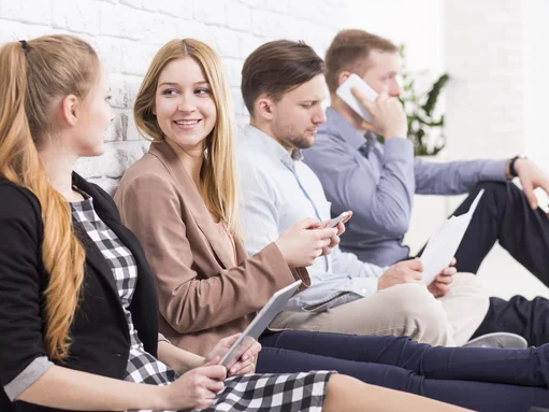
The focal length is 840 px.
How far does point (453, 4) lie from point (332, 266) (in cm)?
398

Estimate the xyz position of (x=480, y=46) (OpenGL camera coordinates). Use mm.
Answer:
(1480, 1141, -6070)

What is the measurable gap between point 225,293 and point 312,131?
0.82 meters

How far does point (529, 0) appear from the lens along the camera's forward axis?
6.06m

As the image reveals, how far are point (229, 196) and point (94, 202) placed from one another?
0.50m

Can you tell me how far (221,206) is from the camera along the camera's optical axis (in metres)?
2.11

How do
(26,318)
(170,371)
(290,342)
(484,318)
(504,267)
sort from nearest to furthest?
(26,318) < (170,371) < (290,342) < (484,318) < (504,267)

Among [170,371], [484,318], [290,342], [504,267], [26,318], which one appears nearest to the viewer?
[26,318]

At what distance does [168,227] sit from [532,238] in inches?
61.3

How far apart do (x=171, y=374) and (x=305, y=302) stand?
689 millimetres

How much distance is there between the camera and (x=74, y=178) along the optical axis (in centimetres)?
169

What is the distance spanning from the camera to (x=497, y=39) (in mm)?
6005

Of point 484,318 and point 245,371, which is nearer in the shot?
point 245,371

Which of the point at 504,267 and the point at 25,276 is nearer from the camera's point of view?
the point at 25,276

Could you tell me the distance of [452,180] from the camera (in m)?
3.28

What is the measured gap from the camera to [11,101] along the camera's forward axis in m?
1.54

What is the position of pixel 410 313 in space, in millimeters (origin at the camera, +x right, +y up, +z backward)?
(358, -282, -2220)

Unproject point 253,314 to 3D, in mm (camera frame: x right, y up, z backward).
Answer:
(-53, -269, -2090)

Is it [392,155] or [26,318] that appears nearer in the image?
[26,318]

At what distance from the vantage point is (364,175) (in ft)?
9.31

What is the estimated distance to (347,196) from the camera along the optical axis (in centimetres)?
281

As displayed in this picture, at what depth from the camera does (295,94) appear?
253 cm

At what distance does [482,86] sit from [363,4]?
1.75 metres
